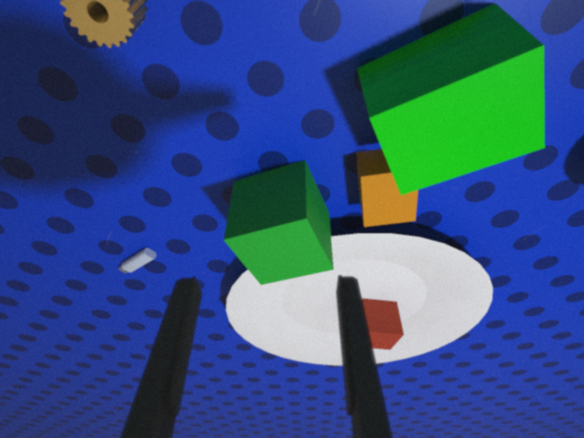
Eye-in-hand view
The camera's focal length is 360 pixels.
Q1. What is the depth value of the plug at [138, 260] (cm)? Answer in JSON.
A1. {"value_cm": 29.6}

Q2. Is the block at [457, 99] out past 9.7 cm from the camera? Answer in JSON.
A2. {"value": true}

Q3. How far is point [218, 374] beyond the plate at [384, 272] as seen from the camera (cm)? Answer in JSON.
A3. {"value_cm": 19.2}

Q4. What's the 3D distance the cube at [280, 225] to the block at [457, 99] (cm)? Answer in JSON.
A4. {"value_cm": 10.3}

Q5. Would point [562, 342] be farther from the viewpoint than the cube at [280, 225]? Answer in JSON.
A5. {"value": true}

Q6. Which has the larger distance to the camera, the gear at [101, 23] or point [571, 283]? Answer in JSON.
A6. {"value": "point [571, 283]"}

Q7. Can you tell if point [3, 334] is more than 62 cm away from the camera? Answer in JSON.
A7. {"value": false}

